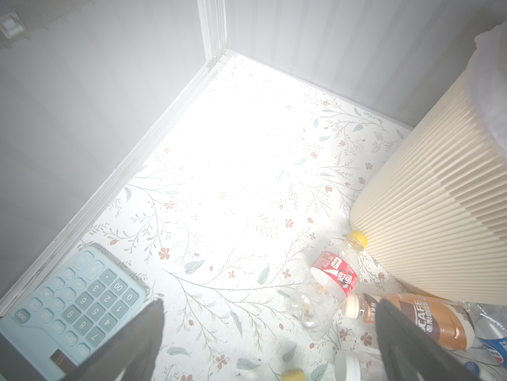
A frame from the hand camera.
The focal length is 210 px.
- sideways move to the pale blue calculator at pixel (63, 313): 26 cm left
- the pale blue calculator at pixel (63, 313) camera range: 27 cm
